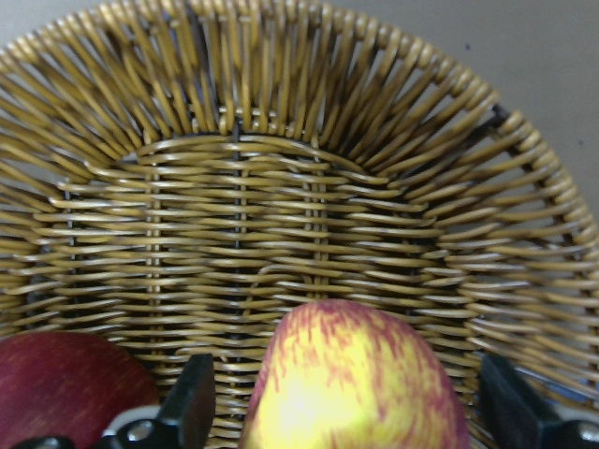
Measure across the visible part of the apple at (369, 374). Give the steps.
Physical size ~ 5.3 cm
Edge pixels: (258, 374), (445, 374)
Size in pixels = 445 - 258 = 187 px
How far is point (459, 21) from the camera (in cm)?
15.2
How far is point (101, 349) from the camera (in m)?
0.147
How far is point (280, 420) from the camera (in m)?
0.109
